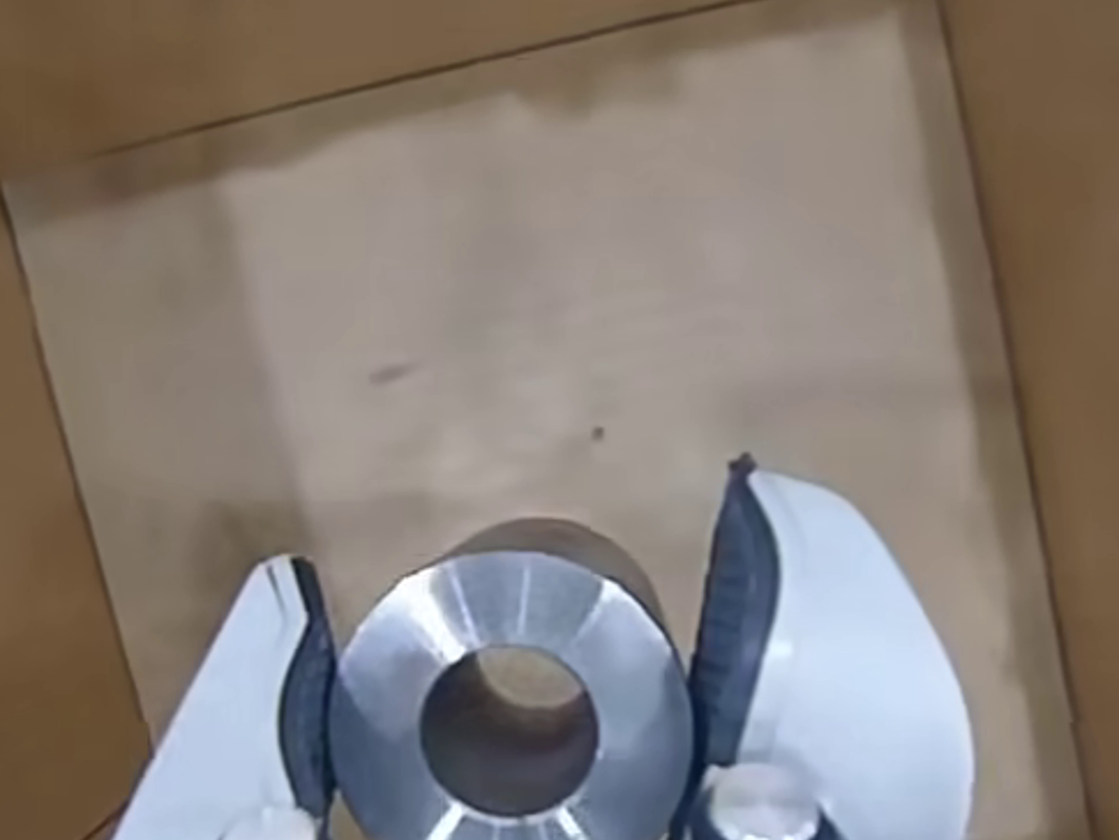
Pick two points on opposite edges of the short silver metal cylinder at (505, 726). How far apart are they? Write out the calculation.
Actual size ≈ 3.6 cm
Edge pixels: (344, 800), (675, 649)
Apparent size = sqrt((675 - 344)^2 + (800 - 649)^2) = 364 px
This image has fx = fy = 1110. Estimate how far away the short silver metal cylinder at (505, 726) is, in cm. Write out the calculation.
Distance from the camera = focal length * actual size / apparent size = 1110 * 3.6 / 364 = 11.0 cm
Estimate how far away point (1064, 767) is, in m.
0.26
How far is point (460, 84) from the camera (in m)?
0.24
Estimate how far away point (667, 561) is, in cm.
25.7
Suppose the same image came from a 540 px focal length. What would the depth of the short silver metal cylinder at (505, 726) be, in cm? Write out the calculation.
Distance from the camera = focal length * actual size / apparent size = 540 * 3.6 / 364 = 5.3 cm
